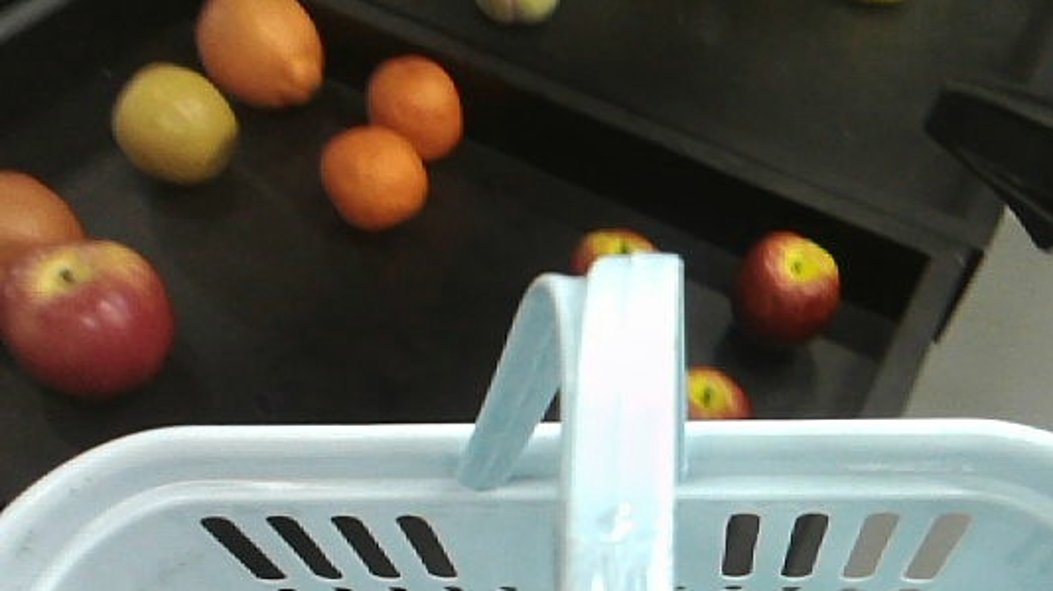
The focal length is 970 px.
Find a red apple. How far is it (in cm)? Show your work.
Position in the image: (85, 308)
Edge pixels: (87, 241), (87, 396)
Apparent size = 396 - 241 = 155 px
Actual size ~ 9.4 cm
Distance from the camera = focal length * actual size / apparent size = 970 * 9.4 / 155 = 58.8 cm
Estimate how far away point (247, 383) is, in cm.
64.4
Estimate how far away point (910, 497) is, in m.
0.228
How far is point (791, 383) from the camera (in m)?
0.690
